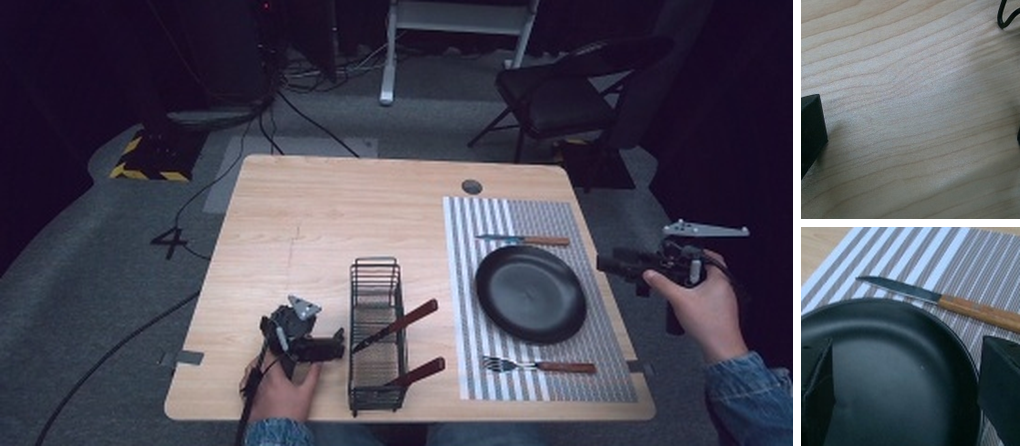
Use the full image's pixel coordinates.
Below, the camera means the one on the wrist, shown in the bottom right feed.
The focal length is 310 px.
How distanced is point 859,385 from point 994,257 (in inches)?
7.88

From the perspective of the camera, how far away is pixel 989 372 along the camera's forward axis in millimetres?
94

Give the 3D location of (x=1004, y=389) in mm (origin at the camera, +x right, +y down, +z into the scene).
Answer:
(25, 14, 85)

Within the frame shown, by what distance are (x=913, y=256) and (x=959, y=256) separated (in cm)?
5.2

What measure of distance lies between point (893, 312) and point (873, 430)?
0.11 meters

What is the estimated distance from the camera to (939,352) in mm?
270

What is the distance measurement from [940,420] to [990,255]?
19.6 cm

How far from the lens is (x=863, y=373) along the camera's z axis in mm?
280

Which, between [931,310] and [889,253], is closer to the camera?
[931,310]

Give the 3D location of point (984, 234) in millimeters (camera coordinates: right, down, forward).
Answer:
(85, -117, 368)

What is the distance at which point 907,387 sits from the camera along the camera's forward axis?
0.27 metres

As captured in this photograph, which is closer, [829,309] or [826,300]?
[829,309]

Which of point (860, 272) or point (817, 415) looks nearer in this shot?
point (817, 415)

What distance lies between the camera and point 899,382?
0.27 meters

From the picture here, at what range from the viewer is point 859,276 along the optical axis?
35.9 centimetres

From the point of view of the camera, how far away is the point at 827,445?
248mm

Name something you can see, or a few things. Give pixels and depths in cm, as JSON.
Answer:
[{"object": "wooden-handled knife", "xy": [951, 300], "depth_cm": 30.7}, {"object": "black plate", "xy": [880, 396], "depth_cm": 26.5}]

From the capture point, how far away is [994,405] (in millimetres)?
91
